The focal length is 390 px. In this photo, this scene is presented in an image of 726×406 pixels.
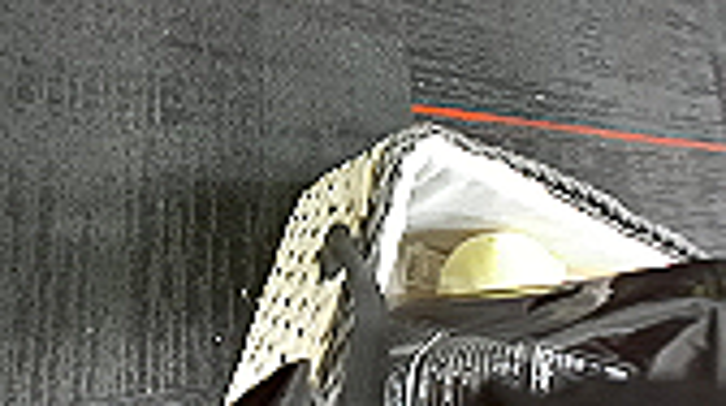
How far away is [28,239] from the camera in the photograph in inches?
10.41

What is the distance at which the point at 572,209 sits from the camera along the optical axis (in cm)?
23.1

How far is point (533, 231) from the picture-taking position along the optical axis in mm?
257

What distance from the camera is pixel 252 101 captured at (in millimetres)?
346

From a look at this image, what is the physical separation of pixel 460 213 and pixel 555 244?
0.233 ft

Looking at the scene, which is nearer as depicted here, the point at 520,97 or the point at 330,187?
the point at 330,187

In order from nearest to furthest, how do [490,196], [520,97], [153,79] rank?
[490,196]
[153,79]
[520,97]

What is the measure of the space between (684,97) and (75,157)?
0.862m

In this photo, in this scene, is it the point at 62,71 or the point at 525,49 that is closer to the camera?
the point at 62,71

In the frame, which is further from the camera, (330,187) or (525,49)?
(525,49)

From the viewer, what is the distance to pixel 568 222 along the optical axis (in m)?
0.242

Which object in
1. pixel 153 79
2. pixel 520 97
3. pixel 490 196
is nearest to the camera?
pixel 490 196

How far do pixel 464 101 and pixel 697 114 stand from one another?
509mm

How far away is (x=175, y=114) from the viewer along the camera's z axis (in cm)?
31.8

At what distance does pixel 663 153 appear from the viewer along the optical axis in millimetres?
600

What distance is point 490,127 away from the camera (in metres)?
0.460

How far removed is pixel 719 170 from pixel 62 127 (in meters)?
0.918

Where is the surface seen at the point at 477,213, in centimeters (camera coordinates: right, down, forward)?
(7.8, 0.0, 25.3)

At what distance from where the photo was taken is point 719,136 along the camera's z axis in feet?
2.223

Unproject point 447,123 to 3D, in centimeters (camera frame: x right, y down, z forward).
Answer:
(10.0, -10.2, 43.3)

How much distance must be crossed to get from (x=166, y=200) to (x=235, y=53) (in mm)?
146

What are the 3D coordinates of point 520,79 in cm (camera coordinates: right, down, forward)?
(20.8, -17.2, 49.4)

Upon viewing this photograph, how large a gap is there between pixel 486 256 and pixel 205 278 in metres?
0.213
